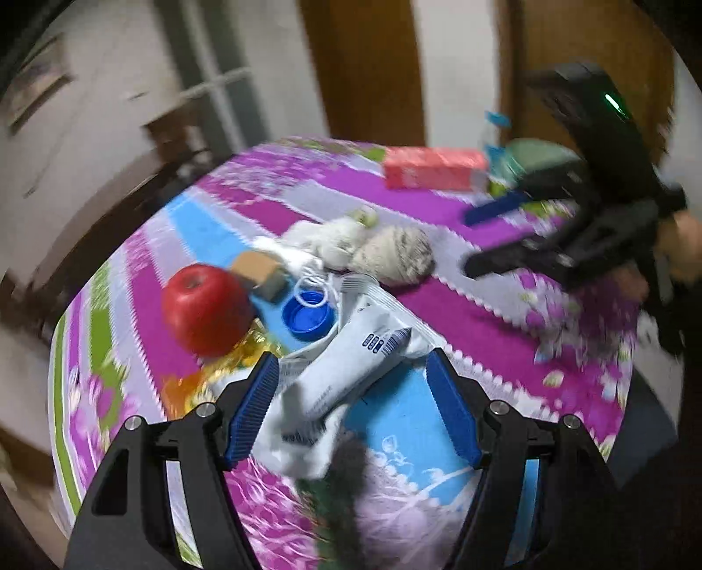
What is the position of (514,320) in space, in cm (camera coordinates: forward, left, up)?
(18.0, -12.5, -2.3)

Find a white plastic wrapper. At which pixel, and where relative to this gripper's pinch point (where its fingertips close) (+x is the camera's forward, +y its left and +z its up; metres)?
[356, 364], offset (0.007, -0.002, -0.004)

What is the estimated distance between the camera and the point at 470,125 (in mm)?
1148

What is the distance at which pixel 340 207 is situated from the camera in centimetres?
31.4

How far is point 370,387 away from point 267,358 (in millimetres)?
89

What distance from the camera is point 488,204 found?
0.577 ft

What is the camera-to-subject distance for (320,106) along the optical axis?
173.6 cm

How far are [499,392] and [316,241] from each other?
18.1cm

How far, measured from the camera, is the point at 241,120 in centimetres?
187.2

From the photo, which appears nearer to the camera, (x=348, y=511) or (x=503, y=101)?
(x=348, y=511)

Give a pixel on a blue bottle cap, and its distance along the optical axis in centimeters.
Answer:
[309, 314], 20.3 centimeters

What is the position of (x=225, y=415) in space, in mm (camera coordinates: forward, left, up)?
(72, 41, -40)

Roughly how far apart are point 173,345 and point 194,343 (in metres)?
0.082

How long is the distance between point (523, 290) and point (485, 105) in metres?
1.344

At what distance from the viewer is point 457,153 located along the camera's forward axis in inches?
11.42

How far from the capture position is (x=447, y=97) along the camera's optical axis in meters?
1.107

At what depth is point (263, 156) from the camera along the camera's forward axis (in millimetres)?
519

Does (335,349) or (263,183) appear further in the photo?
(263,183)
